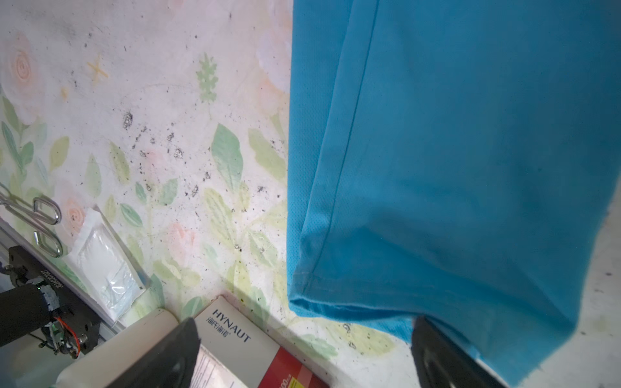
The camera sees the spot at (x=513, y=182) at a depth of 12.2 centimetres.
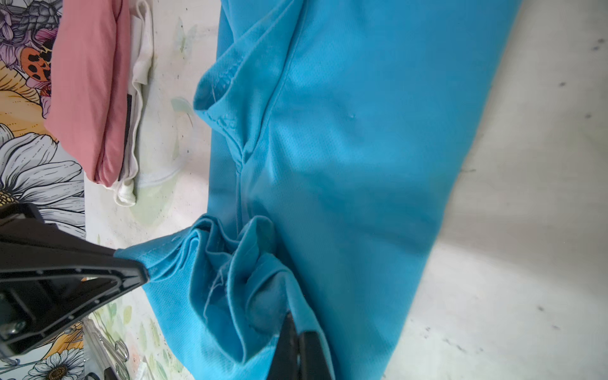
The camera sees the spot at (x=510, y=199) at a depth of 9.8 centimetres.
